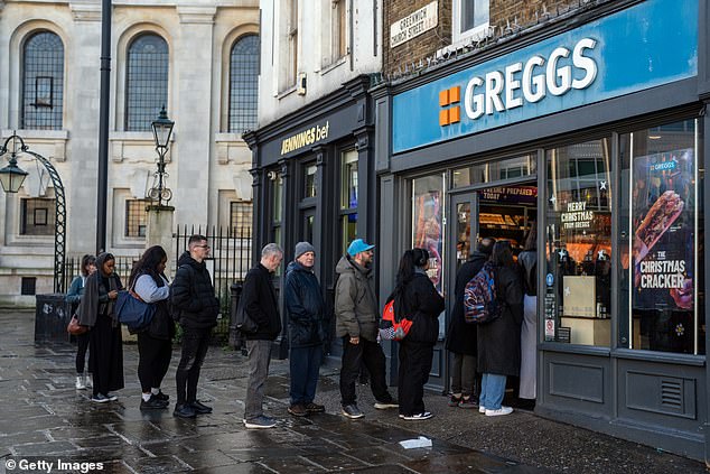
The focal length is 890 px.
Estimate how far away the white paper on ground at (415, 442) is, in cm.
801.6
